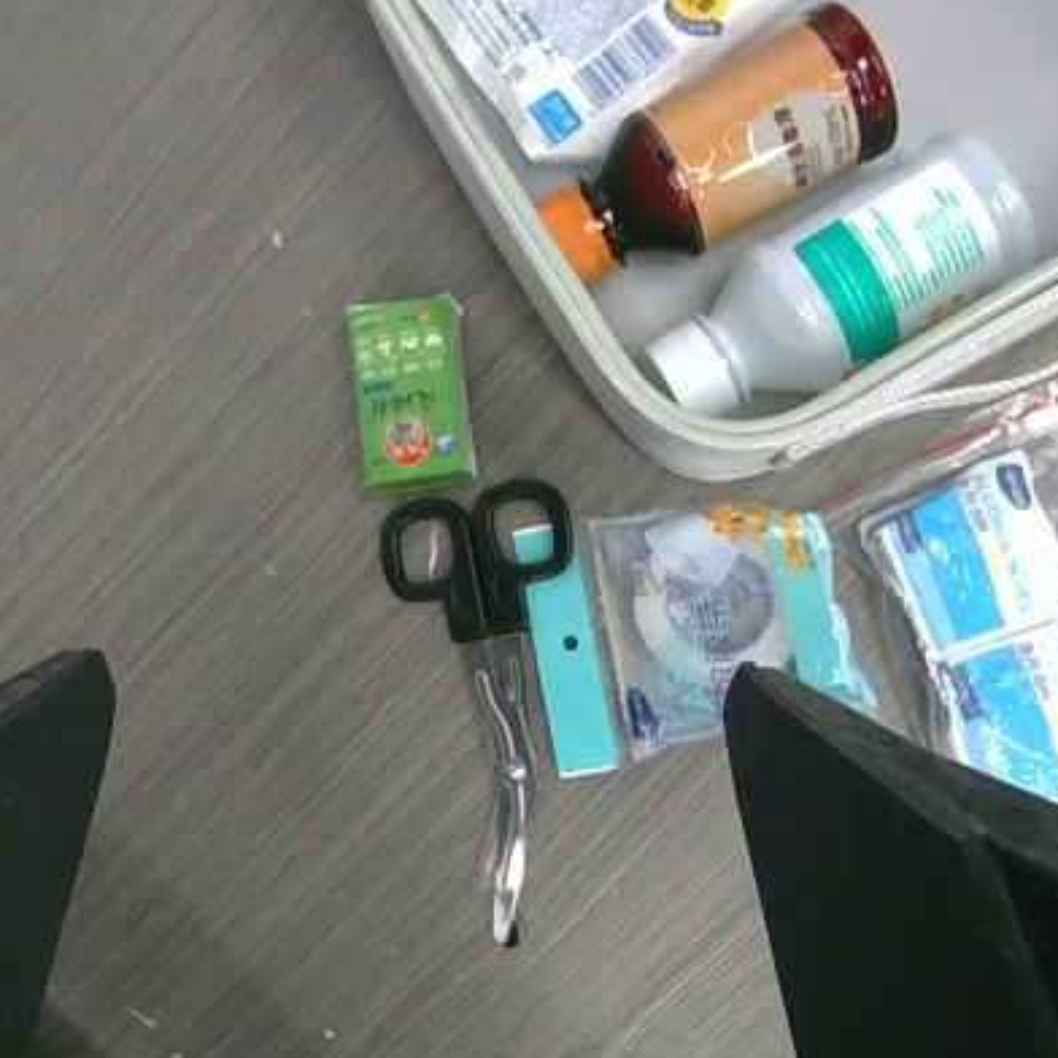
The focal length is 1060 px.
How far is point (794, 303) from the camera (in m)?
0.277
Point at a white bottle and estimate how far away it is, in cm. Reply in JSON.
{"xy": [935, 230], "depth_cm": 26.8}
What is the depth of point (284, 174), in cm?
36.1
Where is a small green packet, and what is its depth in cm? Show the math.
Position in the image: (414, 416)
Edge pixels: (402, 304), (421, 484)
Size in the image = √((421 − 402)² + (484 − 304)²) = 181 px
Physical size ≈ 5.7 cm
Depth = focal length × physical size / size in the image = 1060 × 5.7 / 181 = 33.4 cm
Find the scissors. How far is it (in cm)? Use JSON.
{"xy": [479, 592], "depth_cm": 33.9}
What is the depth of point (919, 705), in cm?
31.0
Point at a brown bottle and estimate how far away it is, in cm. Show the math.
Position in the image: (797, 109)
Edge pixels: (684, 89), (758, 214)
Size in the image = √((758 − 684)² + (214 − 89)²) = 145 px
Physical size ≈ 4.0 cm
Depth = focal length × physical size / size in the image = 1060 × 4.0 / 145 = 29.2 cm
